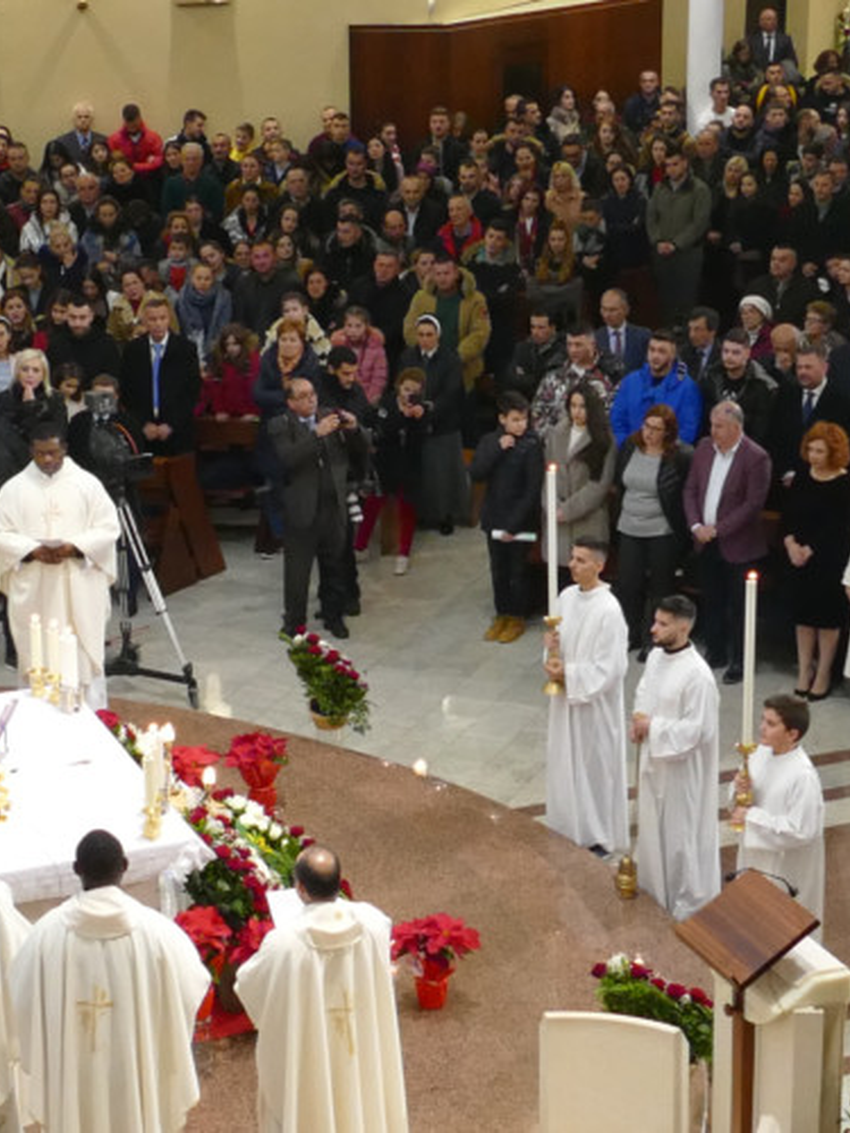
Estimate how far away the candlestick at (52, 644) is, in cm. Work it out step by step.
Endpoints: (55, 618), (54, 677)
Physical size ~ 26.9 cm
Size in the image = sqrt((55 - 54)**2 + (677 - 618)**2) = 59 px
Focal length ~ 2190 px
Distance from the camera = focal length * physical size / size in the image = 2190 * 26.9 / 59 = 998.5 cm
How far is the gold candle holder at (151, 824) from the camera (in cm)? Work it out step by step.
Endpoints: (153, 811), (151, 841)
Physical size ~ 11.5 cm
Size in the image = sqrt((153 - 151)**2 + (841 - 811)**2) = 30 px
Distance from the camera = focal length * physical size / size in the image = 2190 * 11.5 / 30 = 839.5 cm
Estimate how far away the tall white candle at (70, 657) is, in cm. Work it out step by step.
Endpoints: (68, 626), (71, 687)
Physical size ~ 27.3 cm
Size in the image = sqrt((71 - 68)**2 + (687 - 626)**2) = 61 px
Distance from the camera = focal length * physical size / size in the image = 2190 * 27.3 / 61 = 980.1 cm
